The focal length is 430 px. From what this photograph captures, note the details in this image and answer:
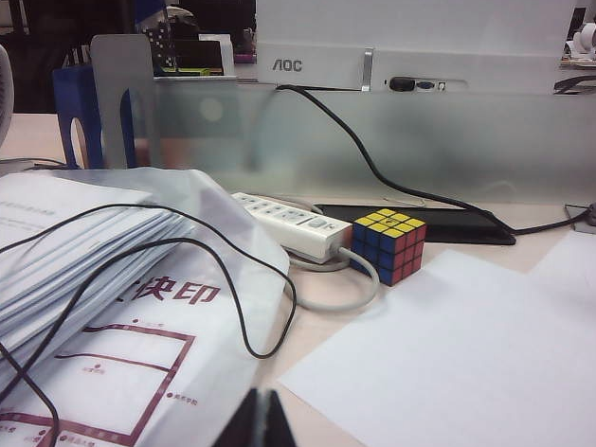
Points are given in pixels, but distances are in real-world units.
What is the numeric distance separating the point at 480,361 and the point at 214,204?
1.010 ft

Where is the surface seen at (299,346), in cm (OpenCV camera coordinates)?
(0.2, 10.5, 36.7)

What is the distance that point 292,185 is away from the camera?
0.691m

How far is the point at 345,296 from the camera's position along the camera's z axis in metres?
0.435

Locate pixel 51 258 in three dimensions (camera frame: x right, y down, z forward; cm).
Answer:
(-19.6, 2.8, 34.8)

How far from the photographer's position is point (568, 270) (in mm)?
481

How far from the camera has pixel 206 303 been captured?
1.239 feet

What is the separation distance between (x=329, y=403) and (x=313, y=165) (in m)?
0.425

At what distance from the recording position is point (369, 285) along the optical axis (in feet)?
1.485

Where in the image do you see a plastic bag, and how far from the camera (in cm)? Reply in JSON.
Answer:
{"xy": [111, 312], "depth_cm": 36.9}

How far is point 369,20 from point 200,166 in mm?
387

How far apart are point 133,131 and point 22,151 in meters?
0.435

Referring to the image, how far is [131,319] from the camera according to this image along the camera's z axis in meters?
0.359

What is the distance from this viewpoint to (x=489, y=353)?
1.175ft

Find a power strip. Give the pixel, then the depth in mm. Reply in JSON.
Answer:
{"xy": [289, 224], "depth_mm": 492}

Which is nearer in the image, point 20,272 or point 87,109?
point 20,272

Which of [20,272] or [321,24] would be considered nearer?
[20,272]

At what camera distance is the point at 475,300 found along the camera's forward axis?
429 millimetres

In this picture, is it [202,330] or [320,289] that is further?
[320,289]
